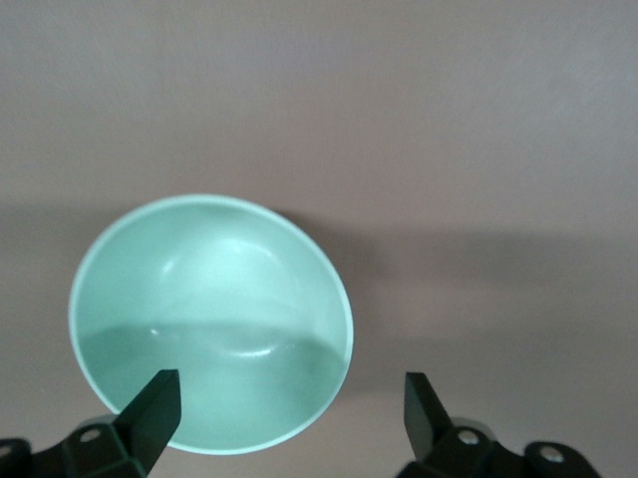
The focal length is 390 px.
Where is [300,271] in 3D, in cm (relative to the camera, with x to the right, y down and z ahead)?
(-1.2, 1.8, 22.9)

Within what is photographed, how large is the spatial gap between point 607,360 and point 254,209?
24.6cm

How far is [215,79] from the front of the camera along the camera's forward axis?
0.693 feet

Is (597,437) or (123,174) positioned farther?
(597,437)

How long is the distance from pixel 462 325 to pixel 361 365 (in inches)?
2.74

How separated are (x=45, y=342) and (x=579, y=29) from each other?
1.207 ft

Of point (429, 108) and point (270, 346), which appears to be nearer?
point (429, 108)

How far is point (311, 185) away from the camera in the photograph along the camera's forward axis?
225 millimetres

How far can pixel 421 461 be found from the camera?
9.1 cm

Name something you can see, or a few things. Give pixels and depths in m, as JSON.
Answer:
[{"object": "table", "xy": [374, 423], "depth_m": 0.261}]

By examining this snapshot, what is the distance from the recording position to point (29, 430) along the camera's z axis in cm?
26.3

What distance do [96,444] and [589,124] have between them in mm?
269

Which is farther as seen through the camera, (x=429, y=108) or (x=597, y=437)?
(x=597, y=437)

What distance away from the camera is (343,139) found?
21.9 centimetres

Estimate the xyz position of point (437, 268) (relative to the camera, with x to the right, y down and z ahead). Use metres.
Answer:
(0.071, 0.017, 0.236)

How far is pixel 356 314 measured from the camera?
0.796ft

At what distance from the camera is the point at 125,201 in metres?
0.227

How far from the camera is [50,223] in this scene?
230 millimetres
